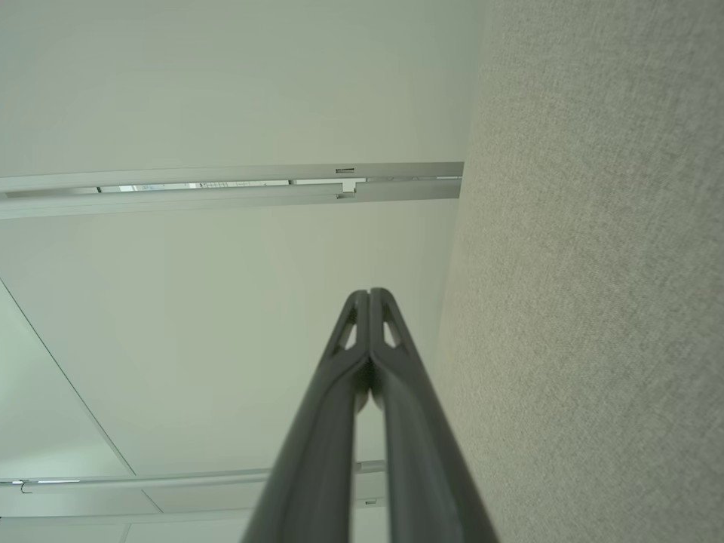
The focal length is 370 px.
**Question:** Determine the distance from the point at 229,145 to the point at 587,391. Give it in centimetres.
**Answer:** 62.6

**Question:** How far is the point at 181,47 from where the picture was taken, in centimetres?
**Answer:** 55.1

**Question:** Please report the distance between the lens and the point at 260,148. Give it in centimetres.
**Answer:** 64.6

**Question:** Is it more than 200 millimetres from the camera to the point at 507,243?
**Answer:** Yes

